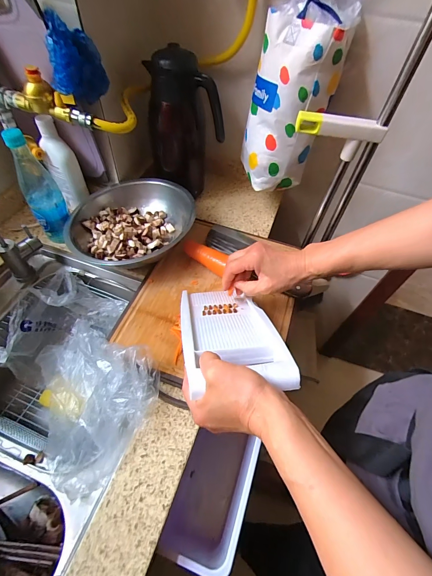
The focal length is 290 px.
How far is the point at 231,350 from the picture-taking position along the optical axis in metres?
0.36

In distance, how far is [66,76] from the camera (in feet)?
1.44

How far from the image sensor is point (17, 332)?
22.15 inches

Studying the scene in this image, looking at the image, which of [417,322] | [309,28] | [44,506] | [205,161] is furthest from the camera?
[417,322]

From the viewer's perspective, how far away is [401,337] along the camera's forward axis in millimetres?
1434

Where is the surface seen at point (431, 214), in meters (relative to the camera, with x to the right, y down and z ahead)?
(0.250, -0.085, 0.338)

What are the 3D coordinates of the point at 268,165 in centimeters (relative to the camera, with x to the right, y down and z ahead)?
(10.9, -25.6, 60.5)

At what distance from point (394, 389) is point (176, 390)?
0.30 m

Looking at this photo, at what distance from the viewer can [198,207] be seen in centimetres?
72.0

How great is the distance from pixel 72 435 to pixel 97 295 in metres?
0.27

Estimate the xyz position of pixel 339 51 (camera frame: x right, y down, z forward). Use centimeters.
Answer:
(19.8, -37.8, 46.5)

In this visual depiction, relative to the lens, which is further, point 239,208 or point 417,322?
point 417,322

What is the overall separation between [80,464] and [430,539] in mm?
422

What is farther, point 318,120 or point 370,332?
point 370,332

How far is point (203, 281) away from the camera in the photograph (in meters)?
0.58

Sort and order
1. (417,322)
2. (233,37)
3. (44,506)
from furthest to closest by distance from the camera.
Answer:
(417,322)
(233,37)
(44,506)

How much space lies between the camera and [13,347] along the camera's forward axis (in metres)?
0.56

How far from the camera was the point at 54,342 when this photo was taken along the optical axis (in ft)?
2.01

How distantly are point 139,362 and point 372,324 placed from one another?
52.47 inches

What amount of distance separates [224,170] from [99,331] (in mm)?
517

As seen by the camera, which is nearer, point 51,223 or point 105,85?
point 105,85

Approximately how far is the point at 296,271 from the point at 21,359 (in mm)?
544

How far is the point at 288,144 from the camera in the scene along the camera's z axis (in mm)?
569
